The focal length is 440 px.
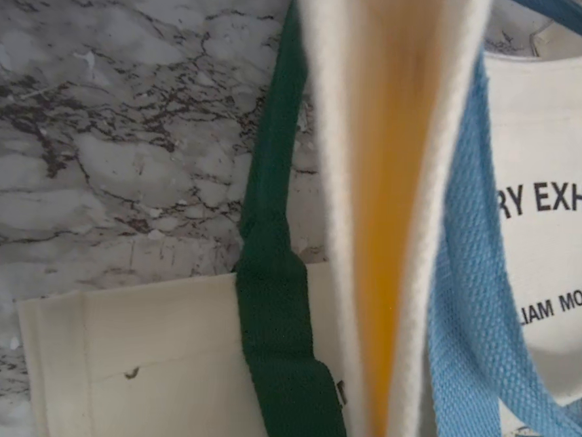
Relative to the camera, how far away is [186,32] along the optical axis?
0.686ft

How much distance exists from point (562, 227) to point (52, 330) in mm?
191

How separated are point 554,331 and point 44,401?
188 mm

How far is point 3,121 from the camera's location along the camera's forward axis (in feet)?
0.56

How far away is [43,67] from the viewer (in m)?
0.18

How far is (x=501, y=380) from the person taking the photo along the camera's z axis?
0.368 feet

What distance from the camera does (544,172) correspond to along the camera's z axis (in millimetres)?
155

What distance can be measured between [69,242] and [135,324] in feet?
0.12

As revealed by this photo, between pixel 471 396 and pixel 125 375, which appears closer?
pixel 471 396

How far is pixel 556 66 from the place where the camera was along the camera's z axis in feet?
0.51

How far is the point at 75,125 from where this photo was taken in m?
0.18

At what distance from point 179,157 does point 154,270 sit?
45 mm

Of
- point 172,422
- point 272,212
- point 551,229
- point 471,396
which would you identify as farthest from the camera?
point 272,212

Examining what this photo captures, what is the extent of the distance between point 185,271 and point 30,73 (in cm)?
8.0

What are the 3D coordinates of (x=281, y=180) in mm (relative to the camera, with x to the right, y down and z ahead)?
(-2, -16, 221)

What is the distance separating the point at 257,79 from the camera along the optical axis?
0.740 feet

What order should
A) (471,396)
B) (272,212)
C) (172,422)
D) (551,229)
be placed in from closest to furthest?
(471,396) → (551,229) → (172,422) → (272,212)

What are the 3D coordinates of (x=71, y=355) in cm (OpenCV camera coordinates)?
(-7.5, 4.6, 17.0)

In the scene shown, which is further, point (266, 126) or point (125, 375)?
point (266, 126)

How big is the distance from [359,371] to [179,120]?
14.7 centimetres

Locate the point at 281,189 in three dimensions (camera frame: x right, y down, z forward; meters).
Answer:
(-0.002, -0.012, 0.220)

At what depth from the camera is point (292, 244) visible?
0.740 ft

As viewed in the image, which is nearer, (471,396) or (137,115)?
(471,396)
